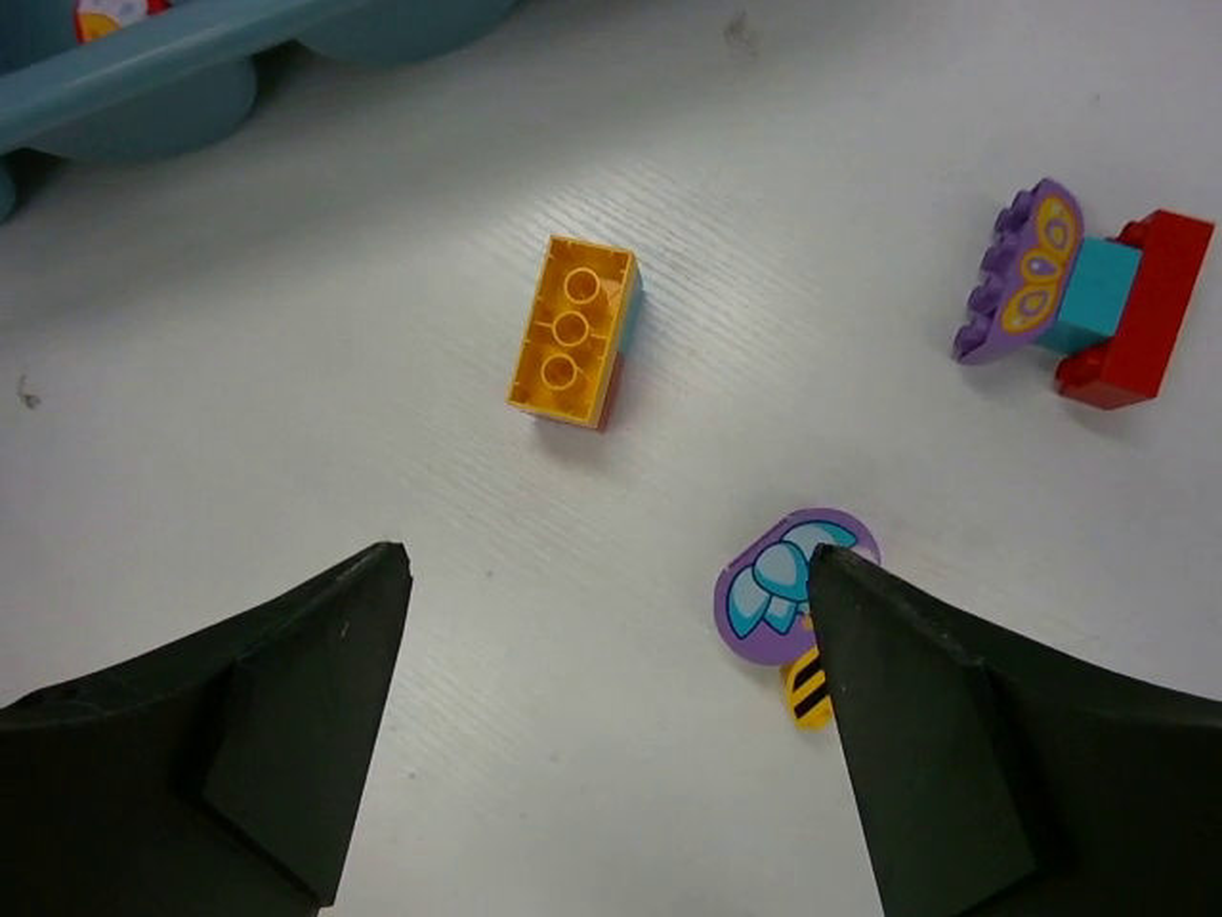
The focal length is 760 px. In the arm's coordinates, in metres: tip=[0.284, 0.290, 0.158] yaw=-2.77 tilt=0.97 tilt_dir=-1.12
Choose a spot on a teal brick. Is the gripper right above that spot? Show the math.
Teal brick: pixel (1096, 291)
Spot straight below the gripper: (659, 549)
Error right in the picture ≈ 0.152 m
Error up in the picture ≈ 0.086 m
Picture right, in the arm's axes = (cos(yaw), sin(yaw)) = (cos(-2.77), sin(-2.77)) = (-0.932, -0.363)
Picture up, in the arm's axes = (-sin(yaw), cos(yaw)) = (0.363, -0.932)
Move = error right * picture right + error up * picture up = 0.152 * (-0.932, -0.363) + 0.086 * (0.363, -0.932) = (-0.110, -0.135) m
Target = tip + move = (0.284, 0.290) + (-0.110, -0.135) = (0.174, 0.155) m
Length of the move = sqrt((-0.110)^2 + (-0.135)^2) = 0.174 m
Lined up (within 0.02 m)? 0.174 >= 0.02, so no
